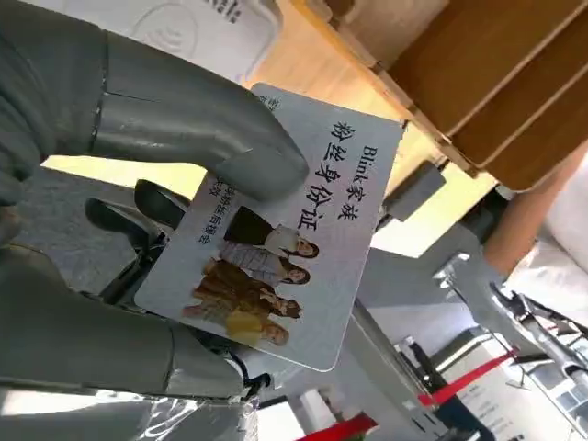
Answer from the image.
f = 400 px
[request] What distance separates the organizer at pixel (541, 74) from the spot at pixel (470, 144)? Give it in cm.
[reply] about 4.3 cm
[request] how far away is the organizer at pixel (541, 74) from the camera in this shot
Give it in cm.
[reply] about 18.5 cm
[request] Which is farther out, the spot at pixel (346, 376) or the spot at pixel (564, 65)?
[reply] the spot at pixel (346, 376)
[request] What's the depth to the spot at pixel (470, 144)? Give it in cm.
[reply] about 20.3 cm
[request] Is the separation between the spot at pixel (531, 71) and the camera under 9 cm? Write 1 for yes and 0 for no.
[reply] 0
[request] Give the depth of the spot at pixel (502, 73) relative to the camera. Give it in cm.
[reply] about 17.6 cm
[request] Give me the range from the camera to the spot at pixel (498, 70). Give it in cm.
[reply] about 17.7 cm
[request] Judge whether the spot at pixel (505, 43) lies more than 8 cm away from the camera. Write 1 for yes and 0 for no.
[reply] 1
